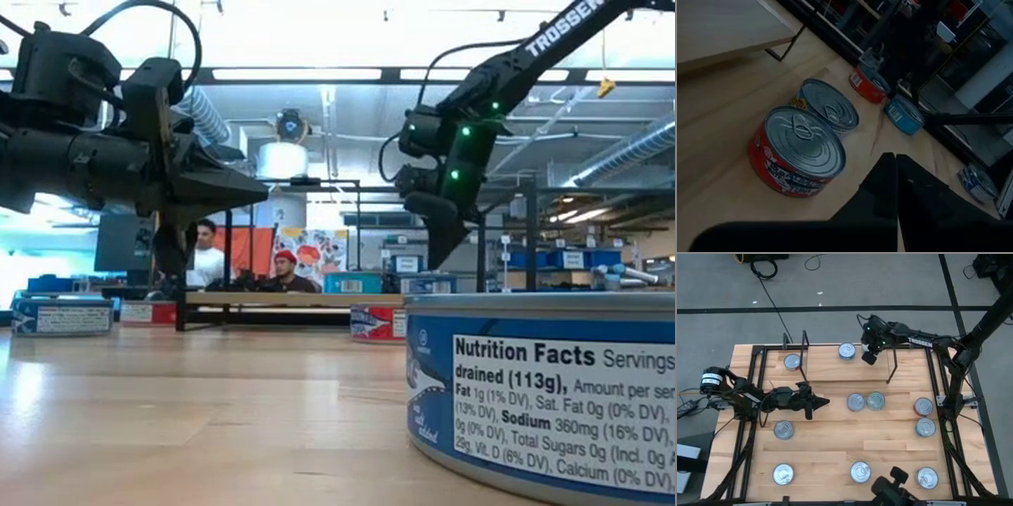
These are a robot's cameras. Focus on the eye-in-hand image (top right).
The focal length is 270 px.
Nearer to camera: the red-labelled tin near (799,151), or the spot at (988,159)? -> The red-labelled tin near (799,151)
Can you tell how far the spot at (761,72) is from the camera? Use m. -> 0.347 m
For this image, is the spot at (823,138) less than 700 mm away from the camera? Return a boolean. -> True
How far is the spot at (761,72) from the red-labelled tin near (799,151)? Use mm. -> 160 mm
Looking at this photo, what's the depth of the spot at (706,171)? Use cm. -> 20.6 cm
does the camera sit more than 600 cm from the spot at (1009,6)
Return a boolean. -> False
